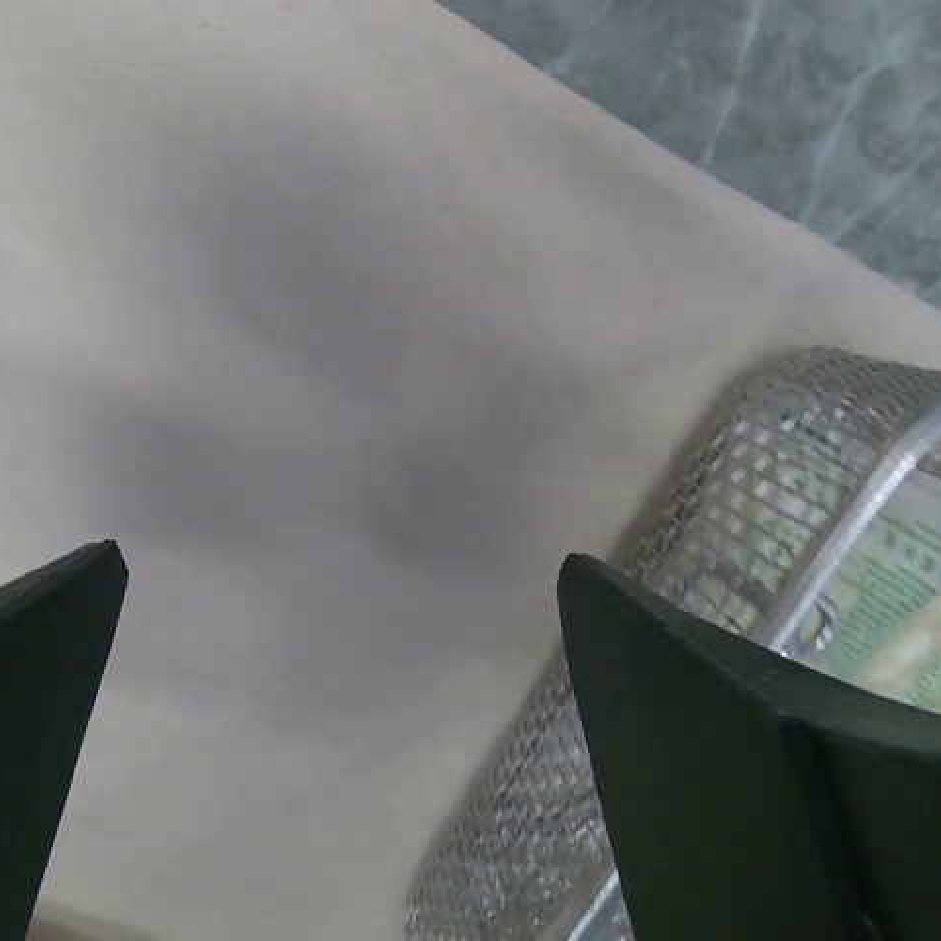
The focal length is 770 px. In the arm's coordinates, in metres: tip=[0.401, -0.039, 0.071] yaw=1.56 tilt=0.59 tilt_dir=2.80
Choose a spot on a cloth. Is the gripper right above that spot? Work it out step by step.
Cloth: at (295, 298)
Spot straight below the gripper: (301, 474)
Error right in the image ≈ -0.001 m
Error up in the image ≈ 0.046 m
Image right, in the arm's axes = (cos(yaw), sin(yaw)) = (cos(1.56), sin(1.56)) = (0.011, 1.000)
Image up, in the arm's axes = (-sin(yaw), cos(yaw)) = (-1.000, 0.011)
Move = error right · image right + error up · image up = -0.001 · (0.011, 1.000) + 0.046 · (-1.000, 0.011) = (-0.046, 0.000) m
New position = tip + move = (0.401, -0.039) + (-0.046, 0.000) = (0.355, -0.039) m
Length of the move = √((-0.046)² + 0.000²) = 0.046 m
Lined up (within 0.02 m)? 0.046 ≥ 0.02, so no
